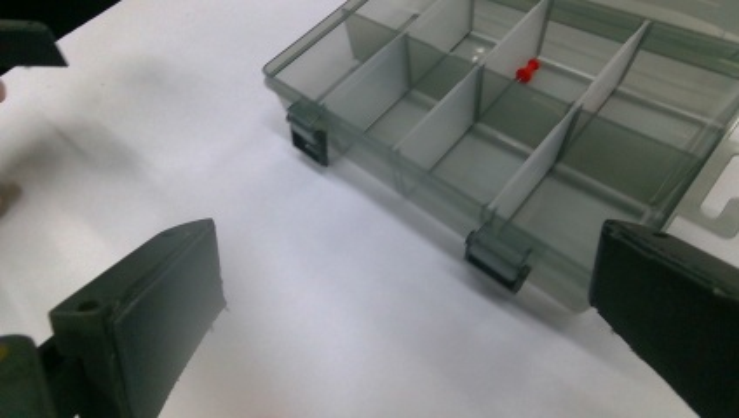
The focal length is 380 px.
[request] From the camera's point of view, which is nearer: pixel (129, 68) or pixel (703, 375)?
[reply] pixel (703, 375)
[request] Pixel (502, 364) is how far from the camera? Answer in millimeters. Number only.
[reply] 155
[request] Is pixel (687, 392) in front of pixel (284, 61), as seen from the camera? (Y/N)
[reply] Y
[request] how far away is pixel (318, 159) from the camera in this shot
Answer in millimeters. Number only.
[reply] 216
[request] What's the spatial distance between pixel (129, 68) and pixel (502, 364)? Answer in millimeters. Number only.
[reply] 344
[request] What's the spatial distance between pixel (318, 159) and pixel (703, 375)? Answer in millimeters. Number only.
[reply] 184
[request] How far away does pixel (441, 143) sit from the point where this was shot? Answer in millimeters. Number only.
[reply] 196
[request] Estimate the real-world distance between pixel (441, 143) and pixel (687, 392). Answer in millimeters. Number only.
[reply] 147
